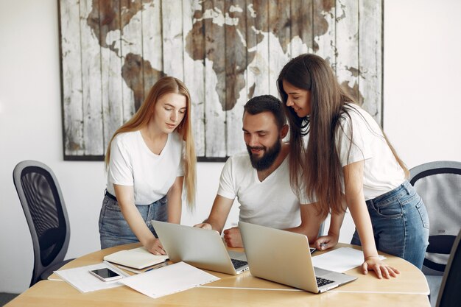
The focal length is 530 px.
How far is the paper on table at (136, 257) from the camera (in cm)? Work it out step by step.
Opposite edges: (103, 259), (168, 257)
True span across the line of sight ≈ 23.9 cm
Apparent span = √((168 − 103)² + (259 − 257)²) = 65 px
Depth = focal length × true span / apparent span = 530 × 23.9 / 65 = 194.9 cm
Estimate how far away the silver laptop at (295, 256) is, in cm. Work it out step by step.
Opposite edges: (244, 246), (356, 277)
True span across the line of sight ≈ 35.2 cm
Apparent span = √((356 − 244)² + (277 − 246)²) = 116 px
Depth = focal length × true span / apparent span = 530 × 35.2 / 116 = 160.8 cm
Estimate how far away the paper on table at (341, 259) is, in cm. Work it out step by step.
Opposite edges: (315, 266), (362, 251)
True span across the line of sight ≈ 17.6 cm
Apparent span = √((362 − 315)² + (266 − 251)²) = 49 px
Depth = focal length × true span / apparent span = 530 × 17.6 / 49 = 190.4 cm
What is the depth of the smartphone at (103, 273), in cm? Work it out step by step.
Opposite edges: (89, 271), (121, 277)
True span across the line of sight ≈ 11.0 cm
Apparent span = √((121 − 89)² + (277 − 271)²) = 33 px
Depth = focal length × true span / apparent span = 530 × 11.0 / 33 = 176.7 cm
